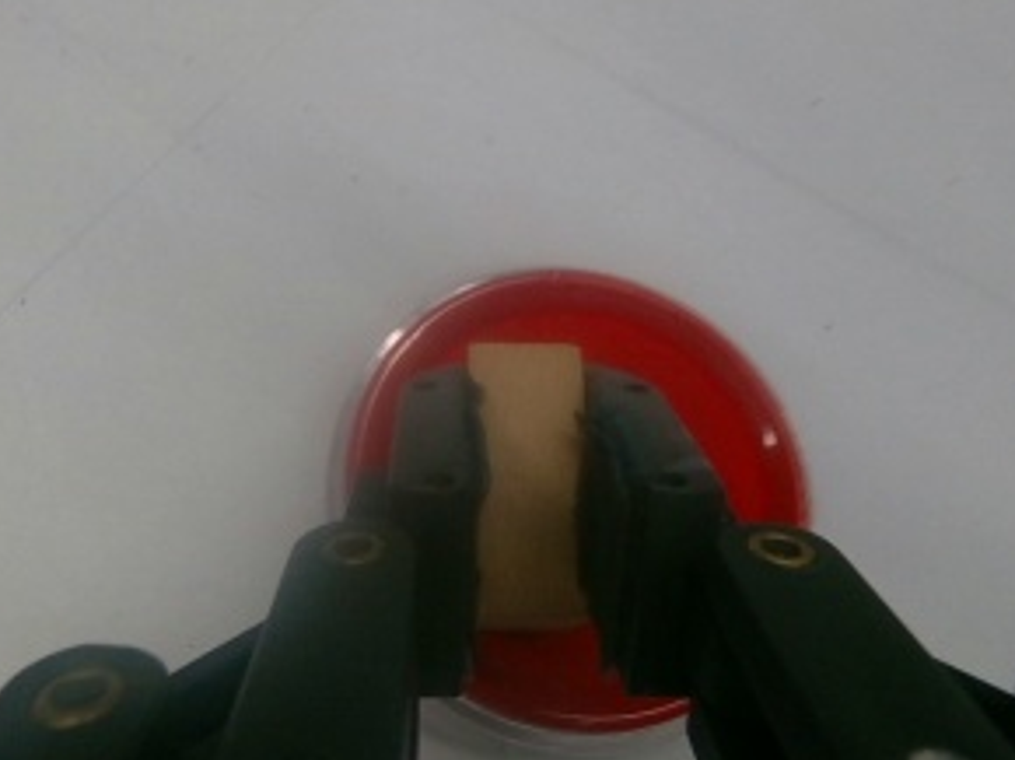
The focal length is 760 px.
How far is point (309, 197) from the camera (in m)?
0.15
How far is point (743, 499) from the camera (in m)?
0.13
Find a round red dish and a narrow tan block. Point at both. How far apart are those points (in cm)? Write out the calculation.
Round red dish: pixel (540, 684), depth ~ 10.4 cm
Narrow tan block: pixel (530, 376), depth ~ 9.7 cm
Gap in the image plane ~ 4.2 cm
Depth gap = 10.4 - 9.7 = 0.7 cm
Total distance = sqrt(gap in the image plane**2 + depth gap**2) = sqrt(4.2**2 + 0.7**2) = 4.3 cm
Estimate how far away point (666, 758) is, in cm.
12.3
